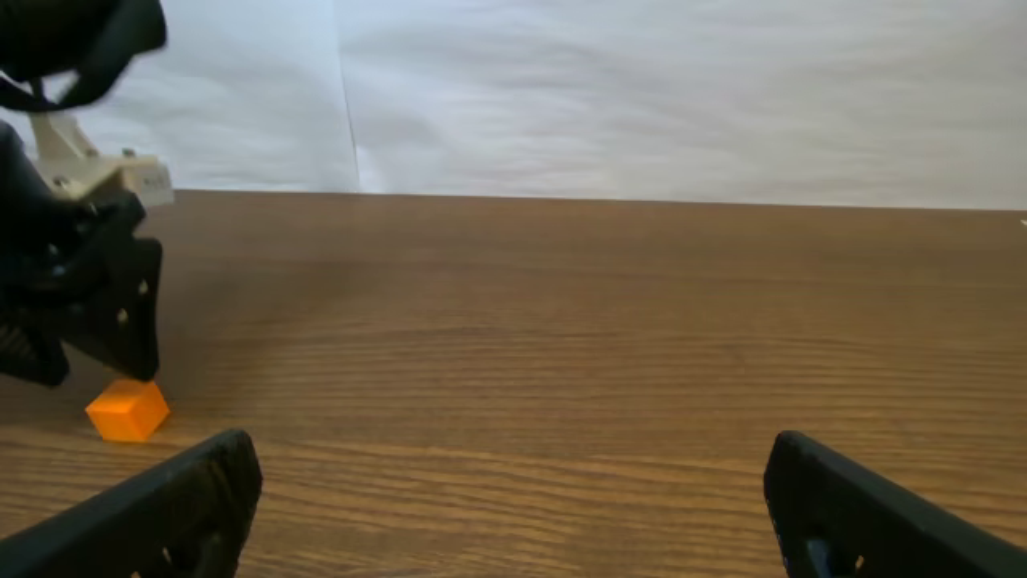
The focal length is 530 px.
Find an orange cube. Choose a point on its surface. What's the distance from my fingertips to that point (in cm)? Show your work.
Where the fingertips would meet: at (512, 456), depth ≈ 9.9 cm
Orange cube: at (130, 410), depth ≈ 30.7 cm
Forward = object depth - fingertip depth = 30.7 - 9.9 = 20.8 cm
Right of the fingertips ≈ -22.4 cm
Down from the fingertips ≈ 3.7 cm
Total distance = sqrt(forward^2 + right^2 + down^2) = sqrt(20.8^2 + (-22.4)^2 + 3.7^2) = 30.8 cm
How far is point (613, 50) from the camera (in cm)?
52.7
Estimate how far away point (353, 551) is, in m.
0.259
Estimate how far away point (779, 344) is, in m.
0.396
